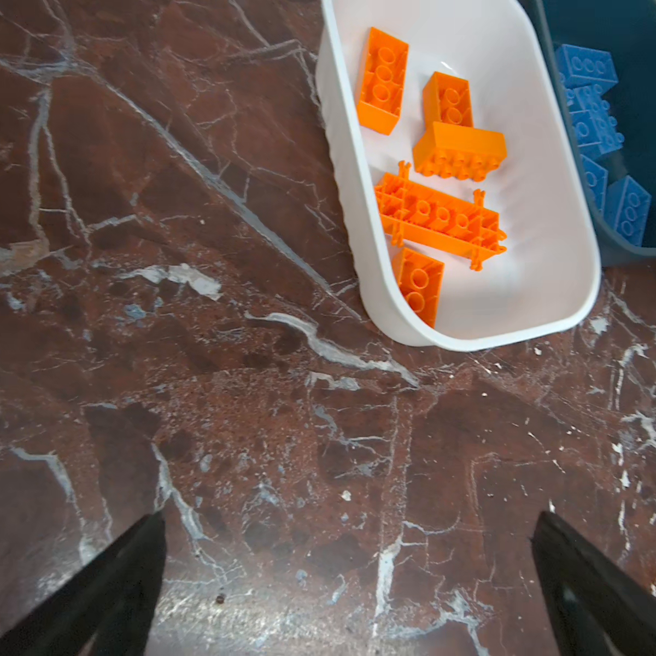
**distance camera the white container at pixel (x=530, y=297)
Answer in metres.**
Around 0.284 m.

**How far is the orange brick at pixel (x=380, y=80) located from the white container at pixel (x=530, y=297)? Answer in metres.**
Around 0.187 m.

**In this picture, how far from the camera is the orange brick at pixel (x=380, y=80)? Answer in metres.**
Depth: 0.266 m.

